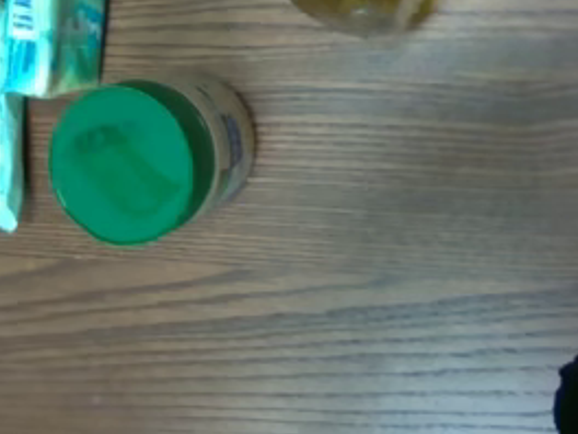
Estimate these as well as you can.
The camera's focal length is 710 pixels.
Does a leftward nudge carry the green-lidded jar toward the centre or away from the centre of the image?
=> away from the centre
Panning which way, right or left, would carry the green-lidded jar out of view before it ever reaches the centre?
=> right
